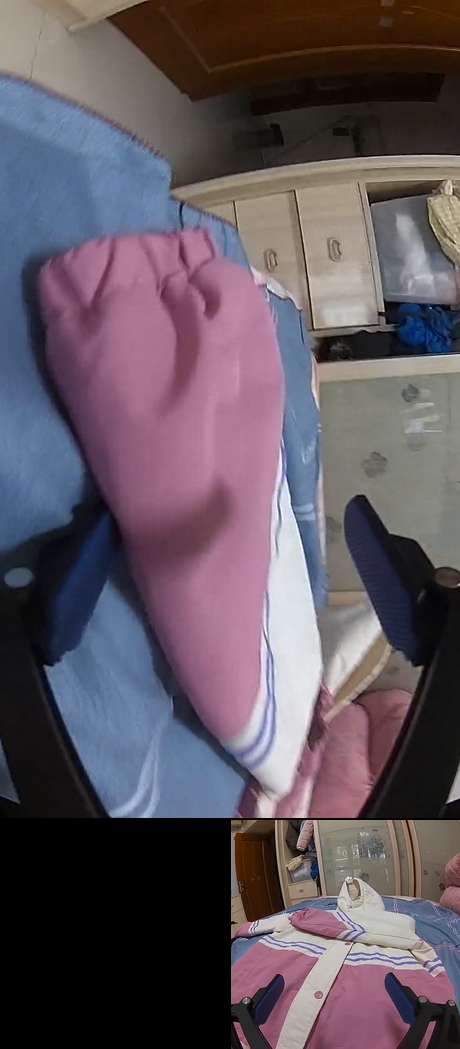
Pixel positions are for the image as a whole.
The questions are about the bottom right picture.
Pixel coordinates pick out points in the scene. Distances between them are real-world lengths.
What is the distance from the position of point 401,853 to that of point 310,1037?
1.350m

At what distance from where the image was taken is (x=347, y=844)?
0.967 meters

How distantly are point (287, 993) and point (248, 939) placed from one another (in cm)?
39.7

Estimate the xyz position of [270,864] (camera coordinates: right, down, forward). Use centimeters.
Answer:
(-146.8, -143.5, 178.4)

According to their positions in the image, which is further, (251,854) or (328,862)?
(251,854)

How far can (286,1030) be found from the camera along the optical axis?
0.127 meters

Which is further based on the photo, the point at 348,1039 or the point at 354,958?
the point at 354,958

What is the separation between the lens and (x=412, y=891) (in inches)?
40.64

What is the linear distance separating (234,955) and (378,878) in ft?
3.997

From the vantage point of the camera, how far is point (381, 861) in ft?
3.181

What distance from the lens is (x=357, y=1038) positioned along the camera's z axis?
119 mm

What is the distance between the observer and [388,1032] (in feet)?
0.390

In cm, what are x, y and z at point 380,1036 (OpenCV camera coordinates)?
(5.2, 13.7, 11.7)

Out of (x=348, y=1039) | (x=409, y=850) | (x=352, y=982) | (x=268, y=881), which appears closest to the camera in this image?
(x=348, y=1039)

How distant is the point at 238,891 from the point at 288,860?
938 millimetres

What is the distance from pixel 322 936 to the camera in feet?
1.206

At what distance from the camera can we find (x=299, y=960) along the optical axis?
25.2 cm

